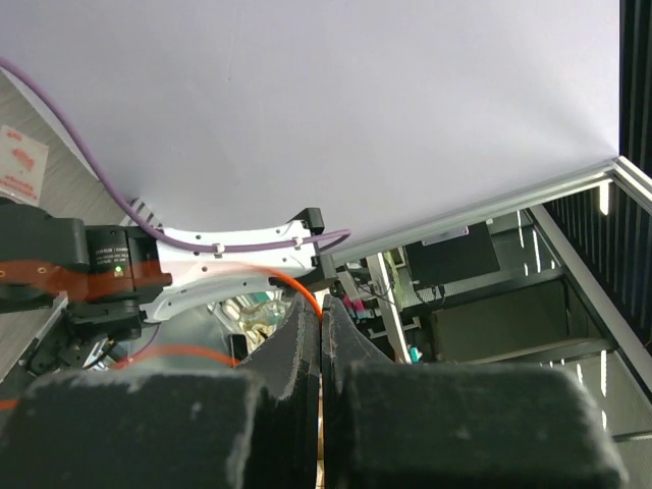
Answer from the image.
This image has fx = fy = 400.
(1) distance from camera to the surface at column 171, row 314?
Solution: 57.4 centimetres or so.
(2) What's the depth of the surface at column 16, row 411 in this frame?
Solution: Approximately 3.2 centimetres.
(3) The surface at column 91, row 70 and the surface at column 638, row 343: which is further from the camera?
Solution: The surface at column 638, row 343 is the more distant one.
(4) Need depth of the surface at column 585, row 318 from the camera.
Solution: The depth is 443.6 centimetres.
(5) Distance of the surface at column 181, row 123 from the lens?
Solution: 73.4 centimetres or so.
(6) Can you estimate how far the surface at column 16, row 411 is from the surface at column 189, row 189?
Solution: Roughly 84.5 centimetres in a straight line.
